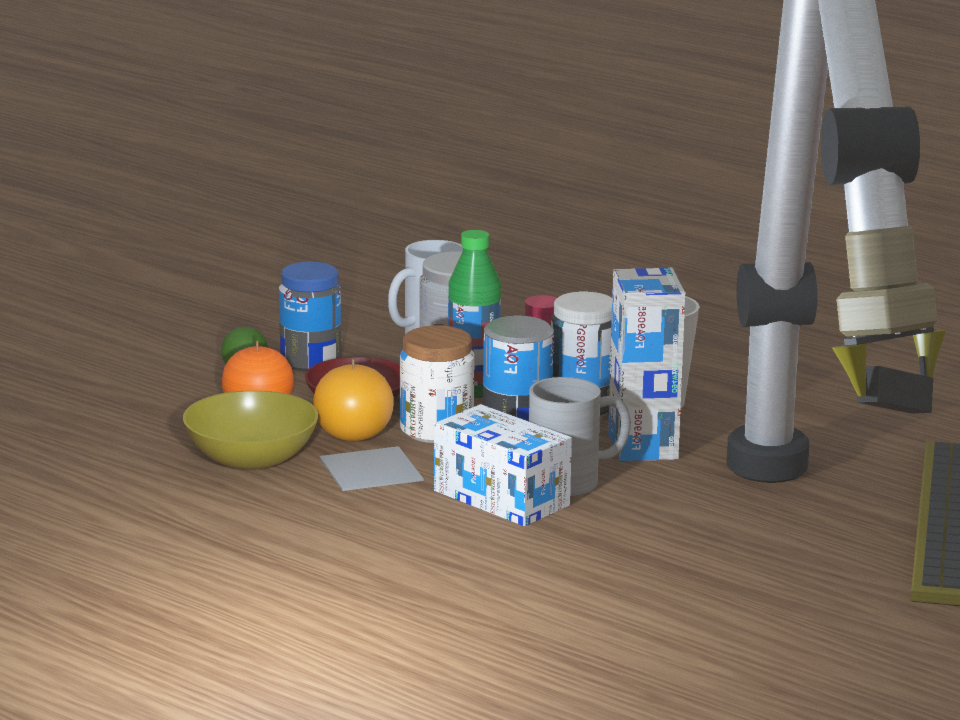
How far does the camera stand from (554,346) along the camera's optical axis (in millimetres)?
2963

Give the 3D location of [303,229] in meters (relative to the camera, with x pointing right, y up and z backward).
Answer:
(-0.226, 0.167, -3.544)

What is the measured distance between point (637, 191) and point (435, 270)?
0.718 meters

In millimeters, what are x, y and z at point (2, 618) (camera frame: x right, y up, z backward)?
(-436, -236, -2523)

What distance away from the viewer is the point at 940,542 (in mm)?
2657

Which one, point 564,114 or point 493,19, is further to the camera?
point 493,19

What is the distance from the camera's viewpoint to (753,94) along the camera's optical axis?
4.145m

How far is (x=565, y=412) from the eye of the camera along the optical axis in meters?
2.754

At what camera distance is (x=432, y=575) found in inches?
102.99

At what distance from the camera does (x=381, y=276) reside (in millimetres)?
3384

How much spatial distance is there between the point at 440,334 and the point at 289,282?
23.4 cm

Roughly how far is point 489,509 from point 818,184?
115.9 cm

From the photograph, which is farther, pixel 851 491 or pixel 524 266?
pixel 524 266

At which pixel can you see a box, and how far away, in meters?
(502,464), 2.716 meters

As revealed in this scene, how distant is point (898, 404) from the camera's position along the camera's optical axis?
91.14 inches

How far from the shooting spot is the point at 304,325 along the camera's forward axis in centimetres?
306.5

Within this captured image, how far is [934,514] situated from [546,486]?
1.255 feet
